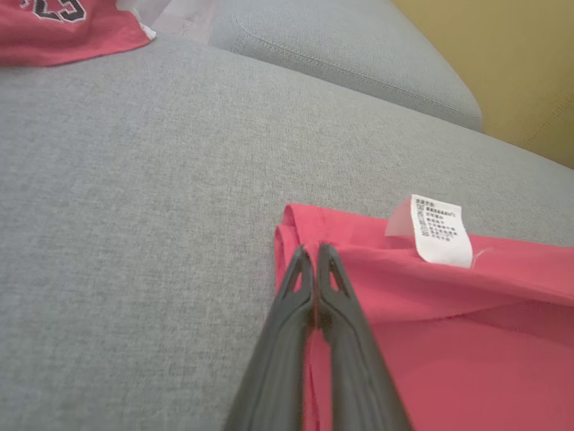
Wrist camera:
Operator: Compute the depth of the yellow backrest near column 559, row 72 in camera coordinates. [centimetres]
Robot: Its depth is about 49.4 cm.
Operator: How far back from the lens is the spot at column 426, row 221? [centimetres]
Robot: Looks like 12.5 cm.
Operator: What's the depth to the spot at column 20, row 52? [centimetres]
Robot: The depth is 19.2 cm.
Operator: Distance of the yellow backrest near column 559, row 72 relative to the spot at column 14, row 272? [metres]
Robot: My estimate is 0.780 m.
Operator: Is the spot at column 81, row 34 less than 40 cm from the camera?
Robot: Yes.
